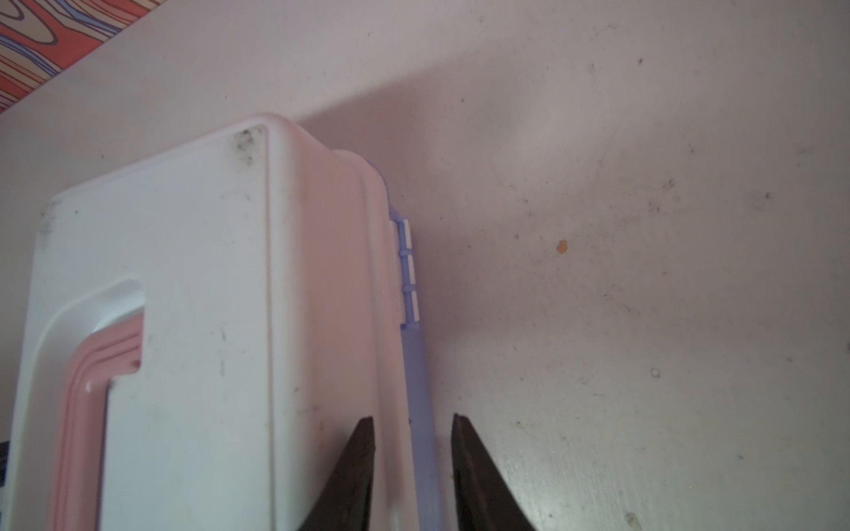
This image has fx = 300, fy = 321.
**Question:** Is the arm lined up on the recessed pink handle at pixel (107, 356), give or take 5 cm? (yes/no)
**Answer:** no

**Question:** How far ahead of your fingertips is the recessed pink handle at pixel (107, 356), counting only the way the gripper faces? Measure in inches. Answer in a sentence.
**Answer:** Looking down the gripper's axis, the fingertips are behind the recessed pink handle at pixel (107, 356) by 0.8 in.

